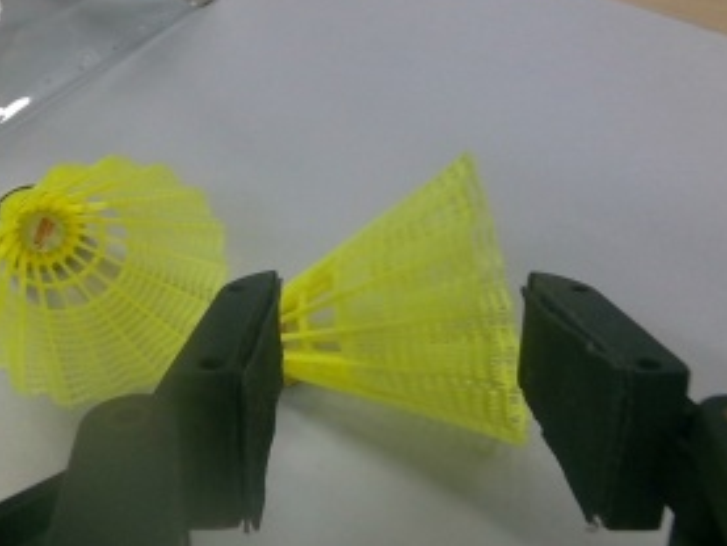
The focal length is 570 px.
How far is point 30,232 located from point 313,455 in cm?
11.1

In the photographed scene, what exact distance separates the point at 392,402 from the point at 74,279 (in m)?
0.111

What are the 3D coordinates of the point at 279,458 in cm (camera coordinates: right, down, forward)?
(-2.1, 4.7, 14.3)

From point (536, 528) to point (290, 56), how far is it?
0.670 ft

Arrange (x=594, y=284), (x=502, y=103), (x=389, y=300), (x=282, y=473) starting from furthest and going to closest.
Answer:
1. (x=502, y=103)
2. (x=594, y=284)
3. (x=282, y=473)
4. (x=389, y=300)

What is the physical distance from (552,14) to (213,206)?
164 mm

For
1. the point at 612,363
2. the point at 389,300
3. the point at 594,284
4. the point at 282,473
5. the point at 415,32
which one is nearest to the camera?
the point at 612,363

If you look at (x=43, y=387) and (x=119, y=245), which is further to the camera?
(x=119, y=245)

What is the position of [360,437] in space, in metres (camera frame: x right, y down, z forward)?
(-0.001, 0.042, 0.145)

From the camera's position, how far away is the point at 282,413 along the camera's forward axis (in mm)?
150

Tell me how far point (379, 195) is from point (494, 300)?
0.105 metres

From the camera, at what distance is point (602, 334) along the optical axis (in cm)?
7.8

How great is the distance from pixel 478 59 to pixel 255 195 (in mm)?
108

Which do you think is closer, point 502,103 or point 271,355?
point 271,355

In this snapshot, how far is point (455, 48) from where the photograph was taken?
23.7cm

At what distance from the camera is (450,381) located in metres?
0.111

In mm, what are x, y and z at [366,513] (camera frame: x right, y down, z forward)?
(1, 57, 134)

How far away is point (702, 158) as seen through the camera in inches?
7.42

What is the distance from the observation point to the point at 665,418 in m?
0.070

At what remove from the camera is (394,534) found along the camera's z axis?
5.14 inches

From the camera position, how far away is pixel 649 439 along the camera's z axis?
71 millimetres

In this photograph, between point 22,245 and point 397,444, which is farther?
point 22,245

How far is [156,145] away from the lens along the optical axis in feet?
0.724
